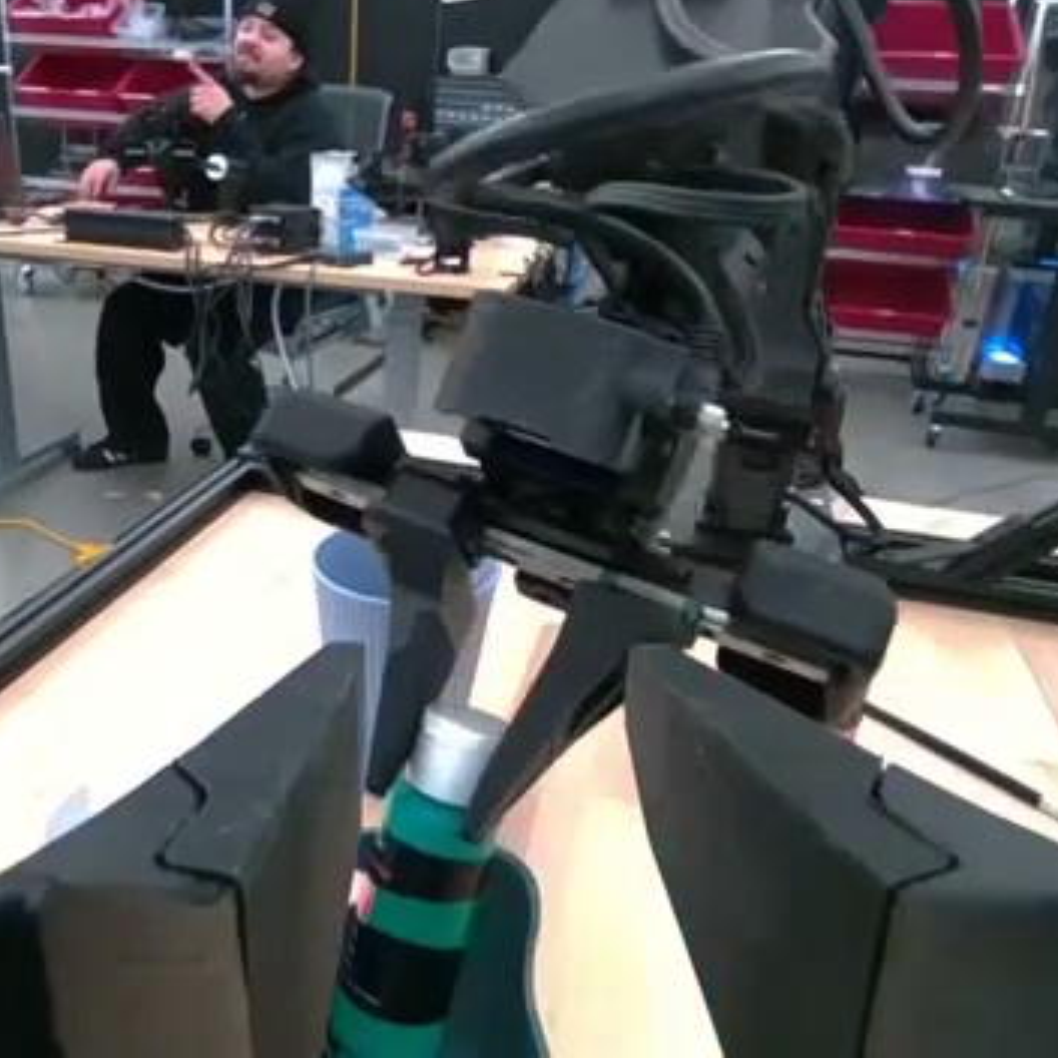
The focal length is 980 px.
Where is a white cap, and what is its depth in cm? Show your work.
Pixel: (461, 731)
Endpoints: (428, 795), (471, 708)
Size in the image = √((471 - 428)² + (795 - 708)²) = 97 px
True size ≈ 2.6 cm
Depth = focal length · true size / size in the image = 980 · 2.6 / 97 = 26.3 cm
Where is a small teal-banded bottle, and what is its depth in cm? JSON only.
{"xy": [422, 876], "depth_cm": 25.2}
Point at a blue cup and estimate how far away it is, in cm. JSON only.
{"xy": [350, 566], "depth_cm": 43.0}
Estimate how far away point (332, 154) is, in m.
2.211
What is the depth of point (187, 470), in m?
3.044
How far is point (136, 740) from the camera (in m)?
0.463
